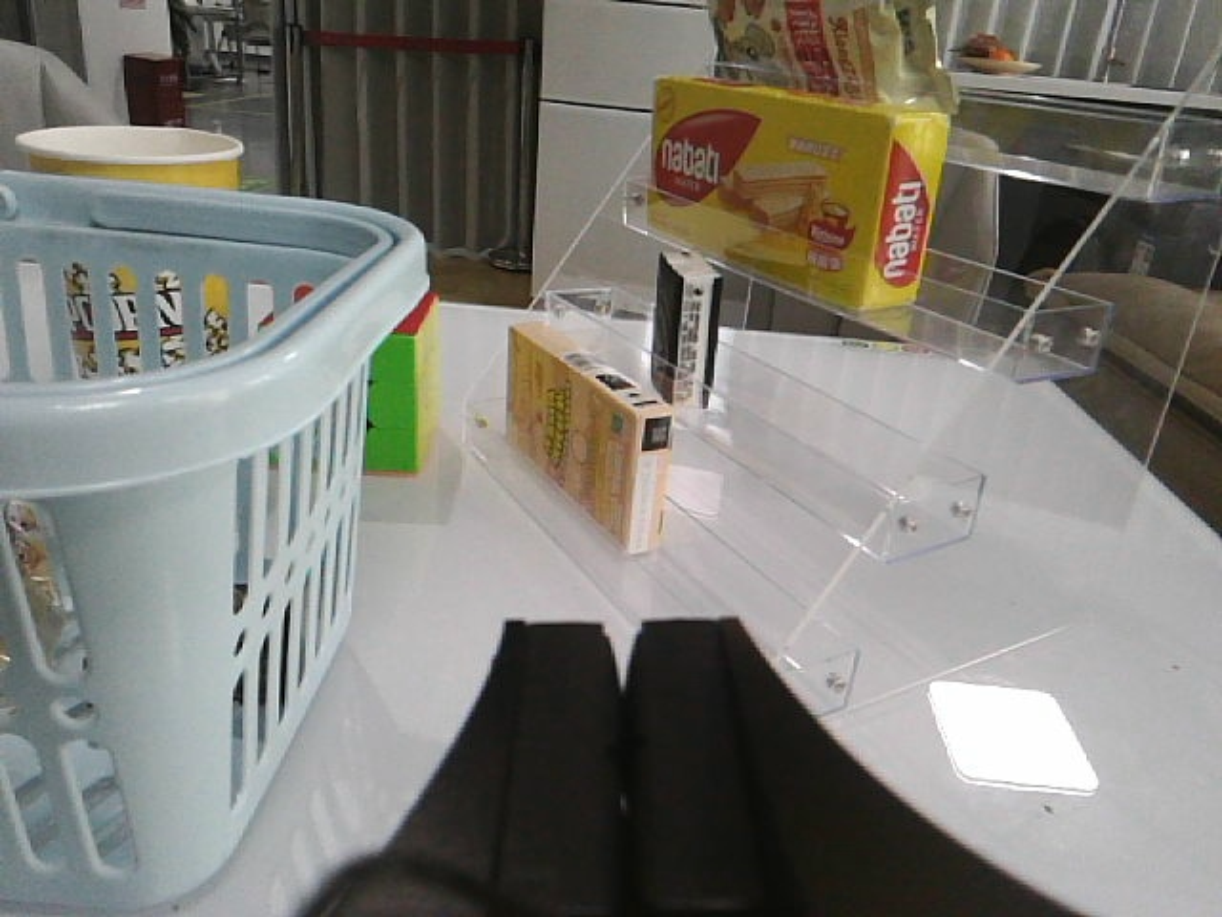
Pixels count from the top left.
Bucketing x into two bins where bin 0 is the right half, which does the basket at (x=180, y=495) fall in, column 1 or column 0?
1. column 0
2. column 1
2
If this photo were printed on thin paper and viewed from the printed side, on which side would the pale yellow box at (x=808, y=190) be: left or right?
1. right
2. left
1
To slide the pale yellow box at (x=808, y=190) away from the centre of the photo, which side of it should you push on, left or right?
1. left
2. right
1
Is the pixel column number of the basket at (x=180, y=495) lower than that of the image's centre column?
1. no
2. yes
2
